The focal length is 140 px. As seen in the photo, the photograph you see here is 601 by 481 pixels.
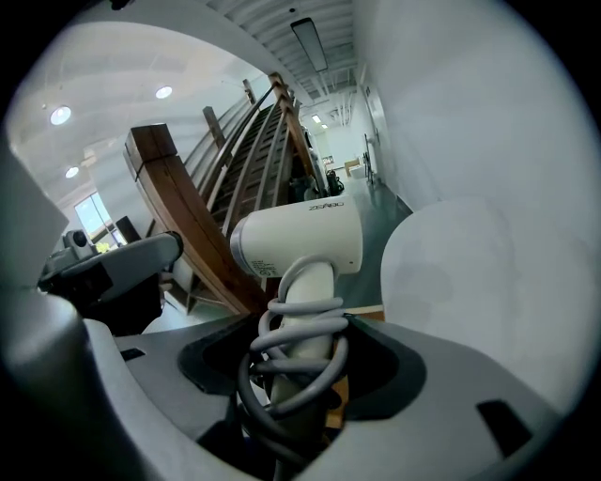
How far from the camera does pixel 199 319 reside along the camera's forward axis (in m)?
1.236

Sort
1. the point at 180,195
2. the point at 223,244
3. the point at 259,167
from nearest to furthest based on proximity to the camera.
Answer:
1. the point at 180,195
2. the point at 223,244
3. the point at 259,167

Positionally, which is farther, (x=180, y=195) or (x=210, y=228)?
(x=210, y=228)

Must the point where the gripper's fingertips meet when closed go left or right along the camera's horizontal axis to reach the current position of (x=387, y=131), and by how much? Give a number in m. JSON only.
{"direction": "right", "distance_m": 1.249}

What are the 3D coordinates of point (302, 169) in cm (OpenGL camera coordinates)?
(3.4, 116.4, -211.0)

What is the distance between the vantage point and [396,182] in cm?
177.6

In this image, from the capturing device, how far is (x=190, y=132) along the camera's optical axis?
5.155 feet

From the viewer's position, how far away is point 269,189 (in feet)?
4.747

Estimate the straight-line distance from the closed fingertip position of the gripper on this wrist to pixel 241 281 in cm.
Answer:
63.5

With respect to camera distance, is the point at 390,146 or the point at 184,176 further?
the point at 390,146

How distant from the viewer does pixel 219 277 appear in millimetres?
544

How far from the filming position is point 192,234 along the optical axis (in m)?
0.453

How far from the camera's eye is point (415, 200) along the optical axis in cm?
126.1

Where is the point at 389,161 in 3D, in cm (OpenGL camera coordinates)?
(141.8, 130.0, -186.0)

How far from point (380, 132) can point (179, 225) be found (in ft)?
9.491

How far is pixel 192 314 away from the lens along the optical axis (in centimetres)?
133.7

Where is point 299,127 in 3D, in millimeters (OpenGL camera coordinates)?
(-24, 1691, -1737)

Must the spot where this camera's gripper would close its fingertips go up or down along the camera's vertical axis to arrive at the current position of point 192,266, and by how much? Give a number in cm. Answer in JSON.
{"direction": "down", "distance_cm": 5.7}

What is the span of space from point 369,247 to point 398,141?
4.471ft

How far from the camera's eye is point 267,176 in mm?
1049

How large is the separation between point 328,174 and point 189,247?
3.320 meters

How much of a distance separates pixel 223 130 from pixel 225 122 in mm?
268

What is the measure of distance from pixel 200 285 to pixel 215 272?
1369 mm

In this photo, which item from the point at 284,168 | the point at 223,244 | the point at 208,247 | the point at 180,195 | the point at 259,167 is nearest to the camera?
the point at 180,195

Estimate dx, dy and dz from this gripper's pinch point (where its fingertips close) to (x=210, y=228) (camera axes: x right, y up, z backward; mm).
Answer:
(-369, 109, -424)

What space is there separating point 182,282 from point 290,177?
1.842 metres
